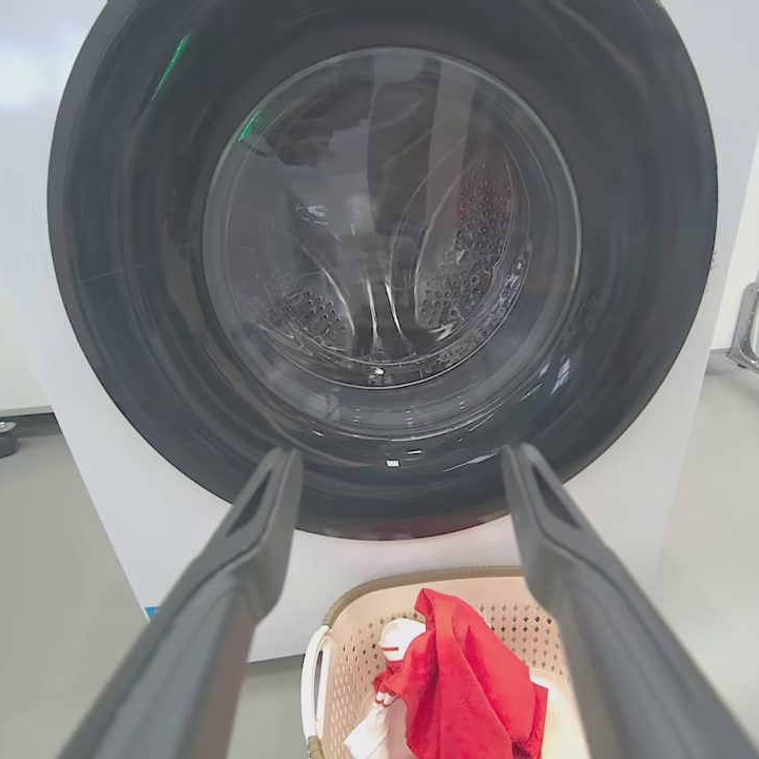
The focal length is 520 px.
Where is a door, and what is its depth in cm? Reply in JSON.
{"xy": [139, 265], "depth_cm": 34.7}
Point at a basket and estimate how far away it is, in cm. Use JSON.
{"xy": [350, 642], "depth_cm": 47.1}
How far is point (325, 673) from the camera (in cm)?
41.6
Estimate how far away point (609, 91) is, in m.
0.321
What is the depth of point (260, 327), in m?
0.413
